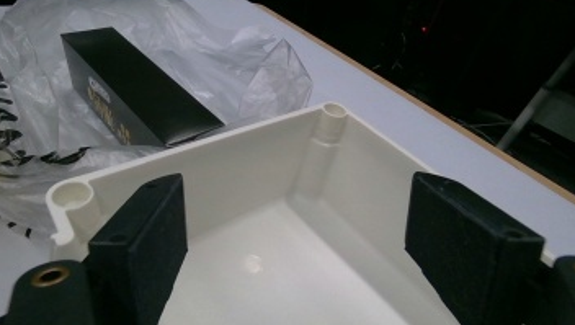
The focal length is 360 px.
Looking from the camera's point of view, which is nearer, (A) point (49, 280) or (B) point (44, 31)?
(A) point (49, 280)

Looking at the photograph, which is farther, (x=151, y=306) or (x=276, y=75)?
(x=276, y=75)

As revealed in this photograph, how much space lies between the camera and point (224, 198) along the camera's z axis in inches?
9.23

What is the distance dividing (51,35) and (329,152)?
0.964 feet

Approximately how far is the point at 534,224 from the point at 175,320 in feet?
1.06

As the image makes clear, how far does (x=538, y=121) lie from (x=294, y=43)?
1.46m

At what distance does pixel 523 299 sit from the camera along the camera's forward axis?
7.1cm

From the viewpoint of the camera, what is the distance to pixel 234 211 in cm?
25.1

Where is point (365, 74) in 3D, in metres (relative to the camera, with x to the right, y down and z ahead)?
(0.108, -0.124, 0.510)

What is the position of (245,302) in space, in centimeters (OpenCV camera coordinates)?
(-2.6, 8.6, 21.4)

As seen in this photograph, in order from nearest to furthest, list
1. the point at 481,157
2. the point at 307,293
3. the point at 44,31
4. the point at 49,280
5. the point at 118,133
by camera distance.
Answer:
the point at 49,280 < the point at 307,293 < the point at 118,133 < the point at 44,31 < the point at 481,157

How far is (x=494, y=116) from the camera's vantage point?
189.8 cm

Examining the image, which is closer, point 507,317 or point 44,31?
point 507,317

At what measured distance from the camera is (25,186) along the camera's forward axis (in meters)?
0.17

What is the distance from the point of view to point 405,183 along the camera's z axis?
0.23 metres

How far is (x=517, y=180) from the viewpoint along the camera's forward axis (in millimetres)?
385

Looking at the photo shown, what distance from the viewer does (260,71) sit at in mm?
283

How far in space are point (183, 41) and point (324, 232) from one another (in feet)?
0.89

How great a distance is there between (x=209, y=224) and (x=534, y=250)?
7.85 inches

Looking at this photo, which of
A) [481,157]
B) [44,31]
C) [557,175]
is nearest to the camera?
[44,31]

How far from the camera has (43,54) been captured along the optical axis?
1.083 feet

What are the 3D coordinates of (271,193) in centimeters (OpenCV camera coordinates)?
(-1.2, 2.4, 26.9)

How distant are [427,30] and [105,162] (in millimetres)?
2035
